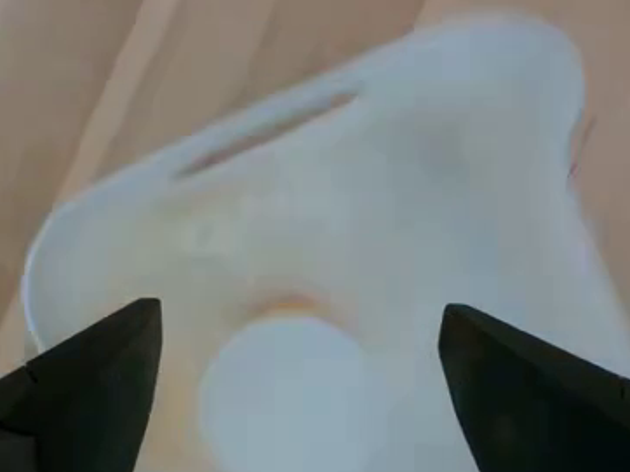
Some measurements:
(1) Work out whether, in its camera frame, the gripper shifts up or down to point straight at the orange bottle located at [286, 406].
Solution: down
(2) what depth is the orange bottle located at [286, 406] at
(Unit: inches) A rough figure will do.
Solution: 8
